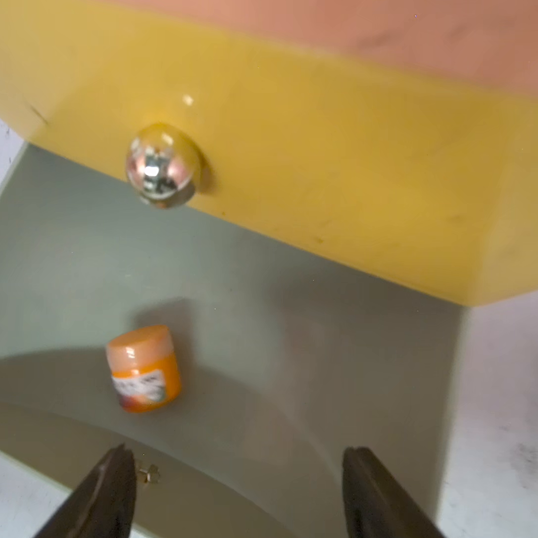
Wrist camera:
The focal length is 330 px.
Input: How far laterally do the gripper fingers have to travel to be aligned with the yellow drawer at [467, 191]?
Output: About 3.9 cm to the right.
